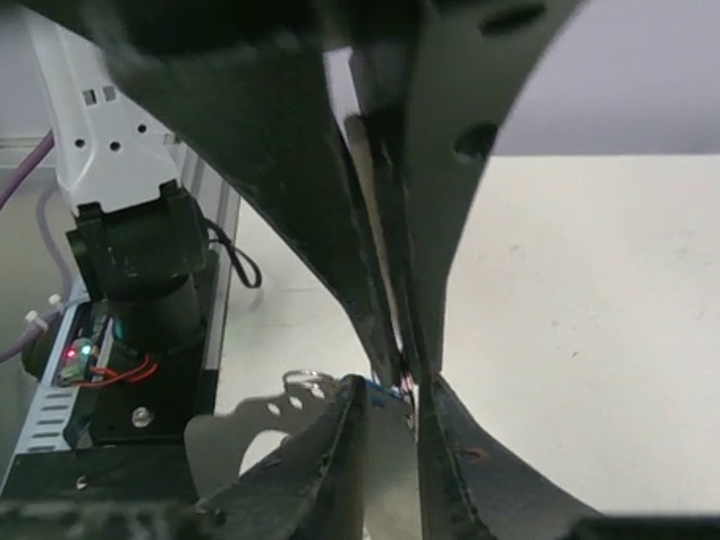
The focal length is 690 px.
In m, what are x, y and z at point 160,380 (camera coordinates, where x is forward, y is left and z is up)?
(0.497, 0.143, -0.080)

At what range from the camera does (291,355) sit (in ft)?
1.705

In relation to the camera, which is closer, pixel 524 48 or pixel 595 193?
pixel 524 48

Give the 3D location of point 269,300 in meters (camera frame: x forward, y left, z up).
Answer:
(0.567, 0.074, -0.025)

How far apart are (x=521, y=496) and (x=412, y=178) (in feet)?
0.173

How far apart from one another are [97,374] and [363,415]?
43.5cm

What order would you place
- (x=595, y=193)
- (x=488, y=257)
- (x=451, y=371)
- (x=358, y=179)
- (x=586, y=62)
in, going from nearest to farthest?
(x=358, y=179)
(x=451, y=371)
(x=488, y=257)
(x=595, y=193)
(x=586, y=62)

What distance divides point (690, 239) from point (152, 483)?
0.519 m

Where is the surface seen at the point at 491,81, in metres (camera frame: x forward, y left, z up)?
(0.091, -0.017, 0.025)

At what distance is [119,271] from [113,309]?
0.052 m

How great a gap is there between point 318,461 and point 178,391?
0.418 meters

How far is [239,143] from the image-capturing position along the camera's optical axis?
9.2 cm

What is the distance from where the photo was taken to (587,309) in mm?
560

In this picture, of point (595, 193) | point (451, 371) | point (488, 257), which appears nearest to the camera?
point (451, 371)

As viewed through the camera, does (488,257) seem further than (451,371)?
Yes

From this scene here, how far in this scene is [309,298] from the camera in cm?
57.0

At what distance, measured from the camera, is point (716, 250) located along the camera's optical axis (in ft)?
2.056

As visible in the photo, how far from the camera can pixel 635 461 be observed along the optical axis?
0.445 metres

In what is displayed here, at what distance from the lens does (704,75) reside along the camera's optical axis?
0.778 meters

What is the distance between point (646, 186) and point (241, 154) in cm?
69.8

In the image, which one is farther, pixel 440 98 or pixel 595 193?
pixel 595 193

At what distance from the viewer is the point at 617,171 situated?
728mm

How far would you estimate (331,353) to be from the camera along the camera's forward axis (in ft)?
1.714
